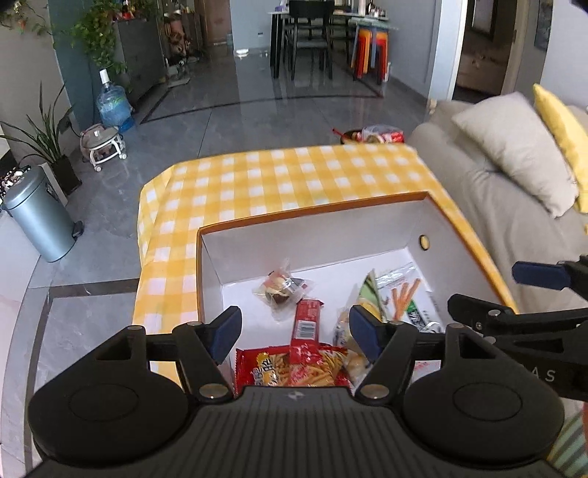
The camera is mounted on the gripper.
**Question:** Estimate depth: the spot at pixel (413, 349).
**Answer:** 83 millimeters

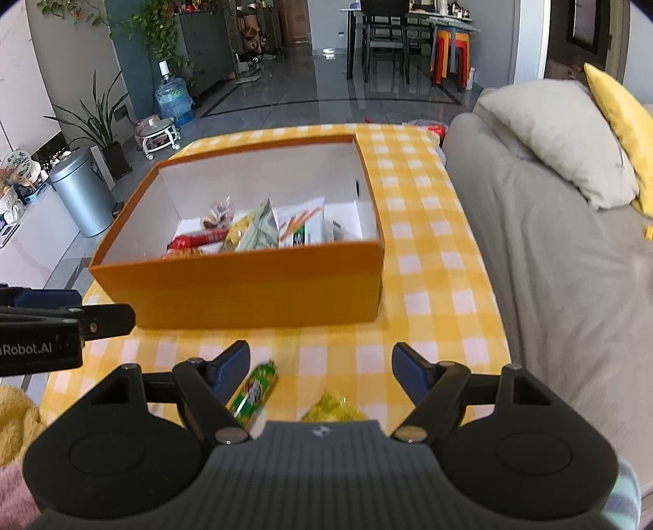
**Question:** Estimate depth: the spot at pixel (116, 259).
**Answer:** 295 millimeters

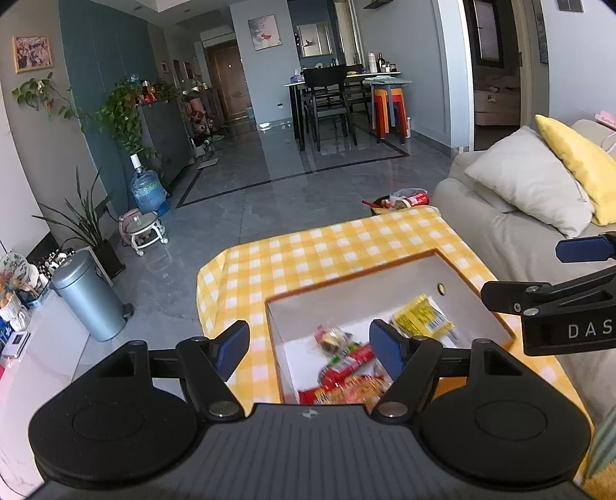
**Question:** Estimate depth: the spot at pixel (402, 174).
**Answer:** 2035 millimeters

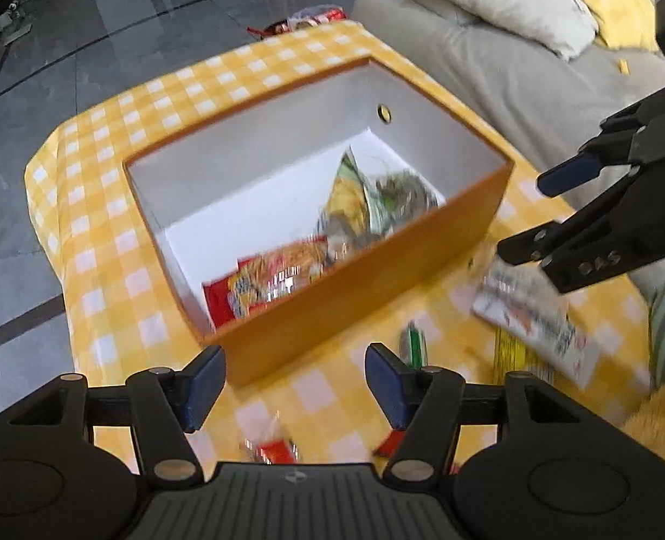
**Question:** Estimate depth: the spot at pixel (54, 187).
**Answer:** 548 millimeters

